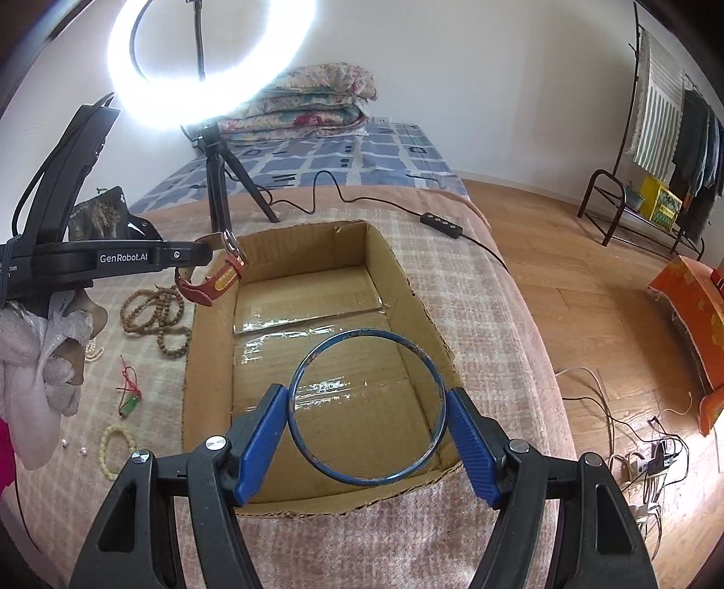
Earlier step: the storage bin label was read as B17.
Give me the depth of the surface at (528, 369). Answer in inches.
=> 9.2
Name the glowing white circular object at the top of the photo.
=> a ring light
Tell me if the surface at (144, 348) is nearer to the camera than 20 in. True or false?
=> True.
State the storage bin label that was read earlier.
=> B17
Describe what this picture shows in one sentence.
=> A gripper holds a blue ring over an open cardboard box on a checked cloth, with jewelry beside it and another gripper at the left holding a reddish strap.
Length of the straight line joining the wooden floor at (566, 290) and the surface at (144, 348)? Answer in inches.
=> 45.2
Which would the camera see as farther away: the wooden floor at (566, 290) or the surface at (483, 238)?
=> wooden floor at (566, 290)
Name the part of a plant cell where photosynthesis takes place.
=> the chloroplast
